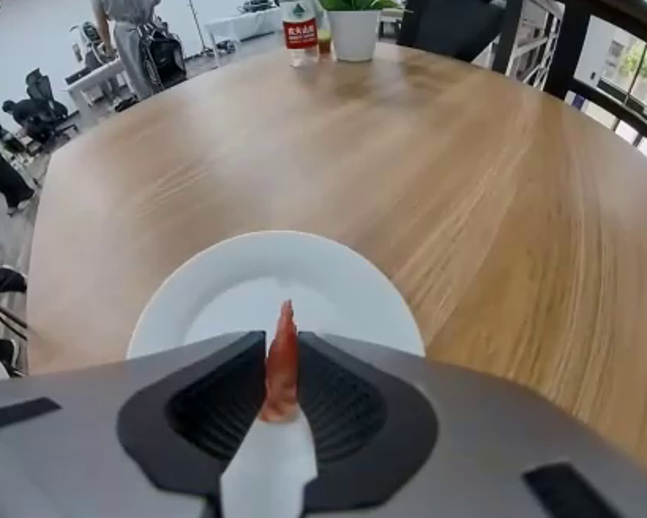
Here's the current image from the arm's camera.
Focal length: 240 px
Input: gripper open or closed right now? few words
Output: Closed on a reddish item
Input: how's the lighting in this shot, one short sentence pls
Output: The scene is brightly lit, with a soft sheen on part of the surface.
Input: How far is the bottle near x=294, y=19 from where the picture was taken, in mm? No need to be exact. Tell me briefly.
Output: Maybe 304 mm.
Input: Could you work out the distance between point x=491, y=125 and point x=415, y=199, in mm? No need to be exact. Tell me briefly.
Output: 205 mm or so.
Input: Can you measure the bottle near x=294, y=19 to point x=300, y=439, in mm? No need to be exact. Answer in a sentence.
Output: I get 569 mm.
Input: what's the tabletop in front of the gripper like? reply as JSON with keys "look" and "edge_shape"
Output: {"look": "light brown wood grain", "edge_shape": "curved"}
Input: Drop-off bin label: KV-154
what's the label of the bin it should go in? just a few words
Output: KV-154
